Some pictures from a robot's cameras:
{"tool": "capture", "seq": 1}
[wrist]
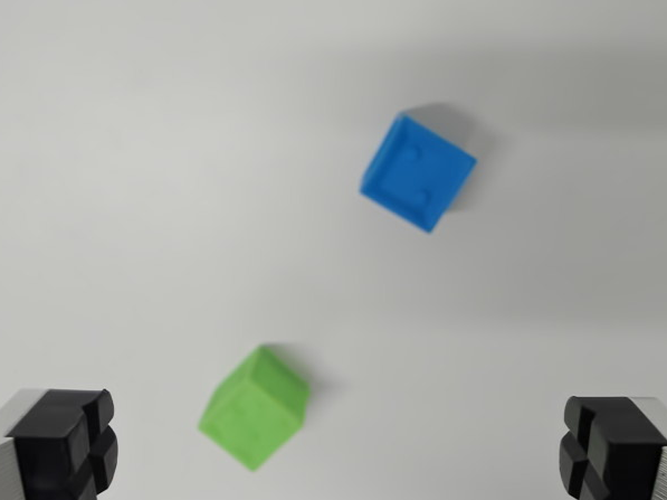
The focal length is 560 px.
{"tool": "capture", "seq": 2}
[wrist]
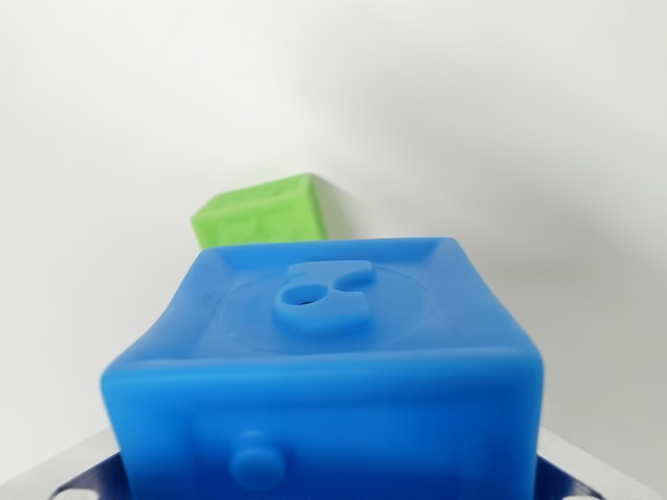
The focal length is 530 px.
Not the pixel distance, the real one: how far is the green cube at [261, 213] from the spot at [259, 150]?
54 mm
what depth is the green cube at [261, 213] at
243 mm
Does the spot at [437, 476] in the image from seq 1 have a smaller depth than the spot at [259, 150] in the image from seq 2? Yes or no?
no
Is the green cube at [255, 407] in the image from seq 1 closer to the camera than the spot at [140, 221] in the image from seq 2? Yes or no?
no
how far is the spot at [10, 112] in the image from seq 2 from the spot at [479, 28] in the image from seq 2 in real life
243 mm
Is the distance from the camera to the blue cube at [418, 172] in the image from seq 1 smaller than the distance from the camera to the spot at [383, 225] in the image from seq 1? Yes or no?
yes
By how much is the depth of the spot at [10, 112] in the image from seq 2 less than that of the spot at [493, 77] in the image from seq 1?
106 mm
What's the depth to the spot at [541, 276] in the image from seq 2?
301 mm
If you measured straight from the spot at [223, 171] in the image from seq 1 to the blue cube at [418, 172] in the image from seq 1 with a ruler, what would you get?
144 mm
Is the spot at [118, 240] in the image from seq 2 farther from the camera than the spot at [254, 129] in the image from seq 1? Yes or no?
no
